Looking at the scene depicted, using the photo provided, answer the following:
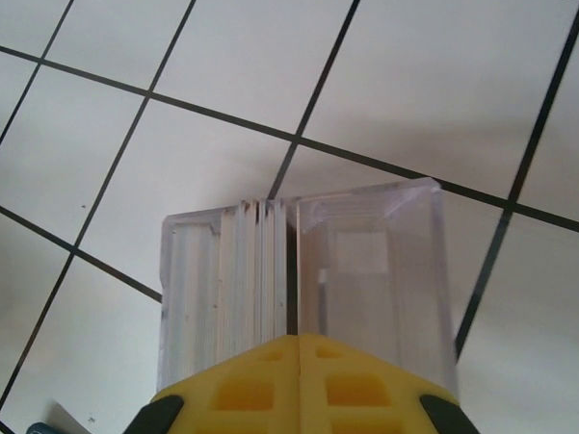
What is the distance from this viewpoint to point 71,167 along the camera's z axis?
230mm

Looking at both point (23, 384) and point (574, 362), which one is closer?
point (574, 362)

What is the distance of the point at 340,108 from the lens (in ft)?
0.609

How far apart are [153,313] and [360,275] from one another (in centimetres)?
10.9

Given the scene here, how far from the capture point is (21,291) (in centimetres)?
22.2

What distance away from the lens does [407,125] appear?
174mm

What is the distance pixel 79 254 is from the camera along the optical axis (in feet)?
0.705

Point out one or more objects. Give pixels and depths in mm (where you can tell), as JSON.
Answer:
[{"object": "card holder", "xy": [374, 269], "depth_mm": 148}, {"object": "cards", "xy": [258, 269]}]

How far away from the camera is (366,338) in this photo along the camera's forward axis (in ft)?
0.480

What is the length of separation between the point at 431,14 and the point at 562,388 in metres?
0.169

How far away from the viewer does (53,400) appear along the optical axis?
0.199m

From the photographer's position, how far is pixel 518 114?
0.527 ft

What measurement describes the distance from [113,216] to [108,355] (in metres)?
0.074

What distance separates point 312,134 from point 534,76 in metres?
0.100

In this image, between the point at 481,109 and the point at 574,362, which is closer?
the point at 574,362

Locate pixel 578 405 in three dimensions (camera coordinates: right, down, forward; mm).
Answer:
(103, 68, 134)

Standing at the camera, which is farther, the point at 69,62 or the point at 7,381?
the point at 69,62

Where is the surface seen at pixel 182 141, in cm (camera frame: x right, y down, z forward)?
(-5.9, -4.1, 21.0)
